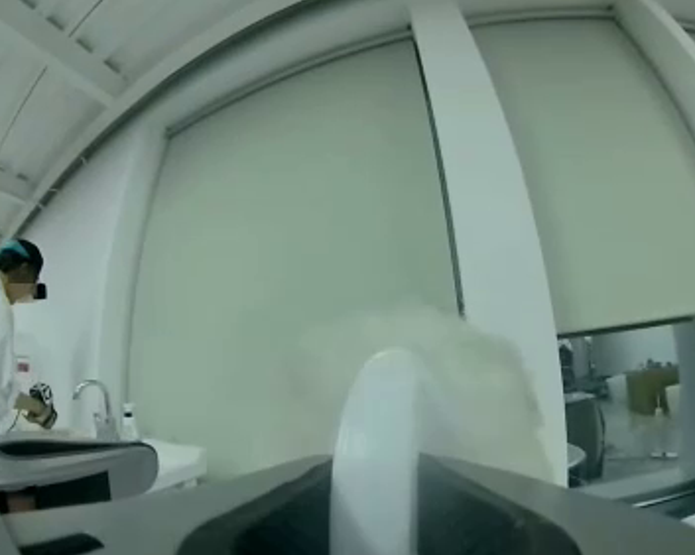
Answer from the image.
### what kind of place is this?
it's an indoor room with white walls, large pale blinds and a sink area.

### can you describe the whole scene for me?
a wide, curved view shows a white room with big pale green-grey blinds and a beamed ceiling. on the left, a person in white with something dark over their eyes stands near a curved metal faucet. dark gripper parts and a white curved piece fill the bottom, and a gap under the right blind shows another area behind glass.

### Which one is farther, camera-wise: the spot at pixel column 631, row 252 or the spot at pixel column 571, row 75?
spot at pixel column 571, row 75

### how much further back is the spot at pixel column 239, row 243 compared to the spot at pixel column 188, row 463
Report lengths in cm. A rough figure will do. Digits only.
45

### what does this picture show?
a fisheye view from a gripper in a bright room, with tall closed blinds ahead and a person standing by a sink on the left.

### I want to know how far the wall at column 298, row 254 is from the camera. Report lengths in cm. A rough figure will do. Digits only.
113

